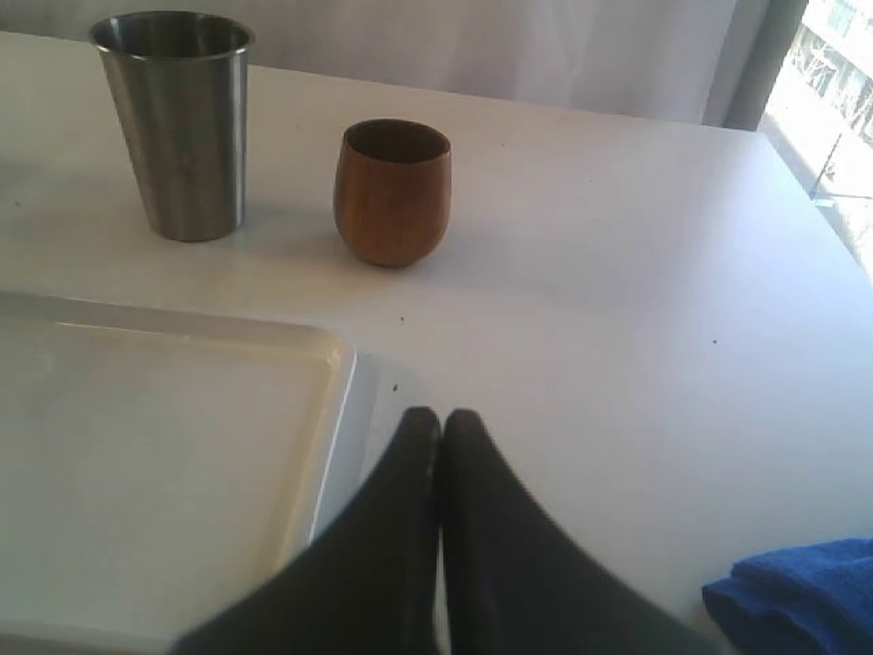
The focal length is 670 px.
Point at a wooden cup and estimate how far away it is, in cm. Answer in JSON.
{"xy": [393, 191], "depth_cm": 39.5}
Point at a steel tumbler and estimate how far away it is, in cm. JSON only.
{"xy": [173, 123], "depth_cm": 38.2}
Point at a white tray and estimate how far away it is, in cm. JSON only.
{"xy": [336, 356], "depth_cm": 36.1}
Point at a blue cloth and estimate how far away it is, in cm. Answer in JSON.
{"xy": [800, 601], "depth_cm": 23.9}
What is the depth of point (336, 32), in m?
0.735
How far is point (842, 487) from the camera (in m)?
0.321
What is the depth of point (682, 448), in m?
0.333
